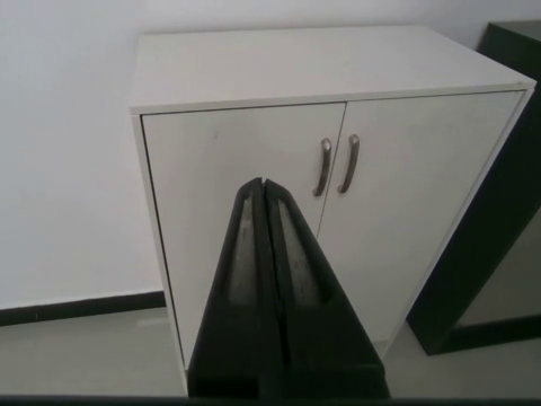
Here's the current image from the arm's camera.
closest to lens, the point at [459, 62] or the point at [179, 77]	the point at [179, 77]
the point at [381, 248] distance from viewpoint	62.1 cm
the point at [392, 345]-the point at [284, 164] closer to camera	the point at [284, 164]
